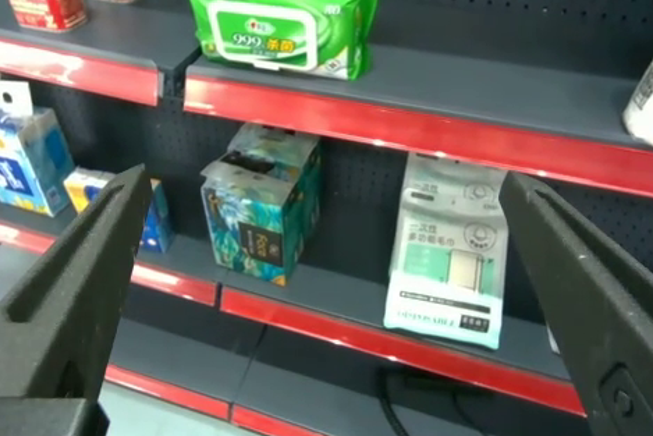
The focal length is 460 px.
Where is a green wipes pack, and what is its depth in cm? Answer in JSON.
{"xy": [284, 14], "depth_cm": 43.9}
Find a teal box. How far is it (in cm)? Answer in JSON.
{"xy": [262, 181], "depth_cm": 66.4}
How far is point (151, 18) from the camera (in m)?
0.592
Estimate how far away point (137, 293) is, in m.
1.142
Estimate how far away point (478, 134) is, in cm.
44.2
